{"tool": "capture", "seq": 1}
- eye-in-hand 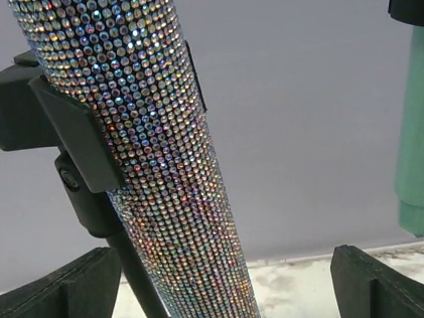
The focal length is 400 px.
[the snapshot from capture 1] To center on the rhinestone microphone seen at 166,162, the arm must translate left.
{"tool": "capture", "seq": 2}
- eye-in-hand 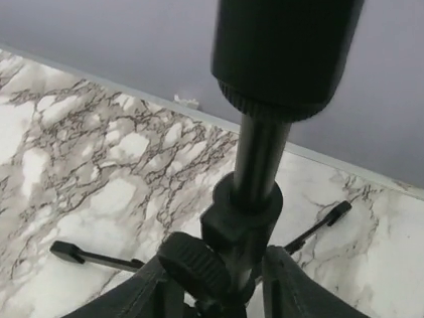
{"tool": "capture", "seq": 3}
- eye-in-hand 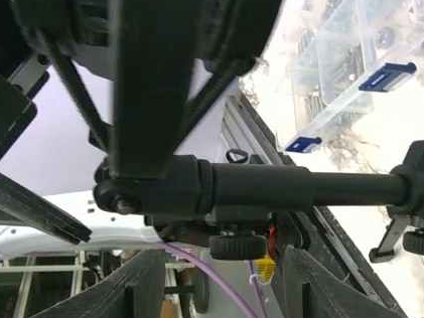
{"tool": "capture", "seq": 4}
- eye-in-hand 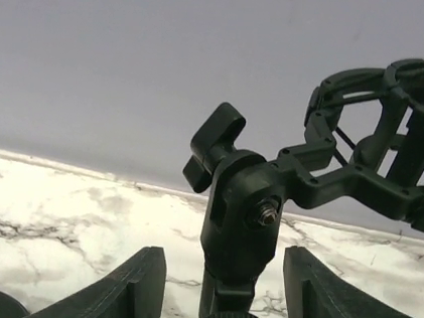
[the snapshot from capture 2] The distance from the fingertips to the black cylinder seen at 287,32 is 3.6 in.
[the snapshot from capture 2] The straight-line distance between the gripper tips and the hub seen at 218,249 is 0.9 in.
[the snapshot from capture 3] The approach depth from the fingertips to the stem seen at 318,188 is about 1.0 in.
